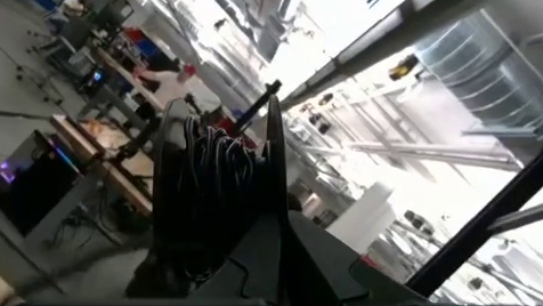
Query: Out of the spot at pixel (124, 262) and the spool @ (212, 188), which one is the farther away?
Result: spot at pixel (124, 262)
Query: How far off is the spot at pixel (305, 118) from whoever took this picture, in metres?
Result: 4.98
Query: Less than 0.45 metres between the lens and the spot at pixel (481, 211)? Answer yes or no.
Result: no
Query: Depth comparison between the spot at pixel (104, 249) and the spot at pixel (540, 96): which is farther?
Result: spot at pixel (104, 249)
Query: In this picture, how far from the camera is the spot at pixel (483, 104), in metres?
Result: 2.52
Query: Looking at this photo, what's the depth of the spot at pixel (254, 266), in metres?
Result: 0.07
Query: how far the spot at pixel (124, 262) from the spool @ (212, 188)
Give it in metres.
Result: 3.11
